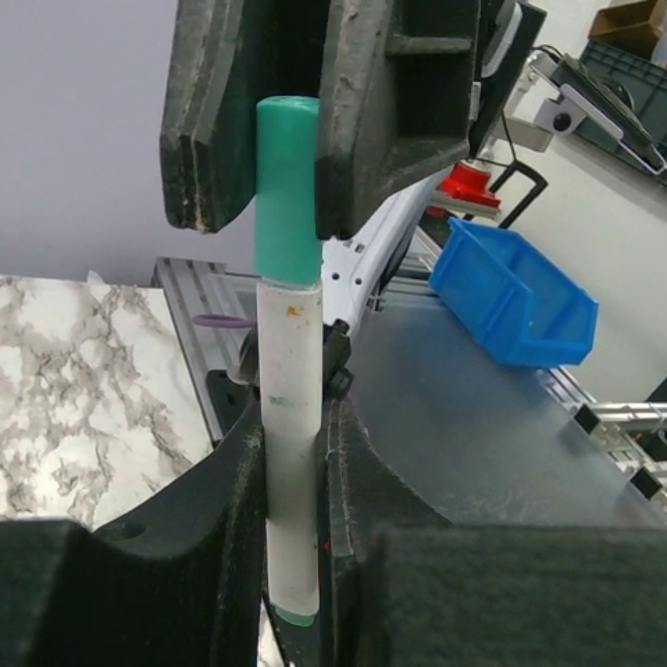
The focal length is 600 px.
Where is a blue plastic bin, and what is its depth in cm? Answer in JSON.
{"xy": [527, 313], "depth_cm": 79.0}
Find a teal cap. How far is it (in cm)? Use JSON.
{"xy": [285, 114], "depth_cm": 9.3}
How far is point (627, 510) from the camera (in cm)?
67.8
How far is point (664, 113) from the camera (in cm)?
215.7
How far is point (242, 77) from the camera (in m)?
0.090
